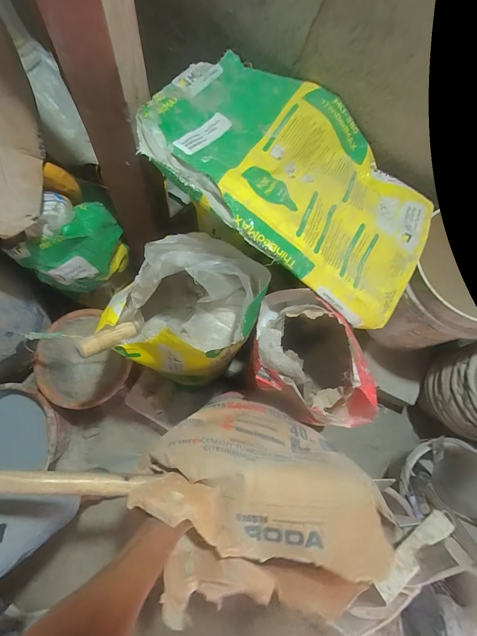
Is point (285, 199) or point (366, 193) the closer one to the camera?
point (285, 199)

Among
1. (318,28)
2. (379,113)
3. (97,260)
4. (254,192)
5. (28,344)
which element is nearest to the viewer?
(254,192)

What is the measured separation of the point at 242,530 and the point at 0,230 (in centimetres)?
66.7

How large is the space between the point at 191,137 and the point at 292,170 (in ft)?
0.688

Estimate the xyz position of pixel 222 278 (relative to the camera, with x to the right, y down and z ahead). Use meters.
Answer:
(-0.032, -0.081, 0.618)

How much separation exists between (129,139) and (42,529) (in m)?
0.736

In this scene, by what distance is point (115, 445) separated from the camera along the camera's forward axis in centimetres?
103.0

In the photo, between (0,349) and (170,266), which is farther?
(0,349)

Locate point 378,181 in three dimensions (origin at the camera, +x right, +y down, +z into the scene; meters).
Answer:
(0.324, -0.314, 0.701)

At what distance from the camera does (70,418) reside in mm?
996

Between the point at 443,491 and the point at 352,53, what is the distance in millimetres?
1131

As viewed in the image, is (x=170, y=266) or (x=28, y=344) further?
(x=28, y=344)

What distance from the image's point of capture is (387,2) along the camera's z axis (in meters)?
0.496

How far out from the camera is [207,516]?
1.303 ft

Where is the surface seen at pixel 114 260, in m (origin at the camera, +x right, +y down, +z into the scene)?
(-0.351, -0.162, 0.861)

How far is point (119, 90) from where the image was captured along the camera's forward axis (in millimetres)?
485

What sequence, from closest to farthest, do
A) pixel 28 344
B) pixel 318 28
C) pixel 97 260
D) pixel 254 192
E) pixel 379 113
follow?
pixel 254 192, pixel 318 28, pixel 379 113, pixel 97 260, pixel 28 344

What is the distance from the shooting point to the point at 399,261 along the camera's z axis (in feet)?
2.057

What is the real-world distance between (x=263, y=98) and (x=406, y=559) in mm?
973

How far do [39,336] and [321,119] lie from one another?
2.633 feet

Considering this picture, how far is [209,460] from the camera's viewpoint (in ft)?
1.438

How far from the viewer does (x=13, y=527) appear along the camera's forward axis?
49.8 cm

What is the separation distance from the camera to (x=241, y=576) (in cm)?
41.1
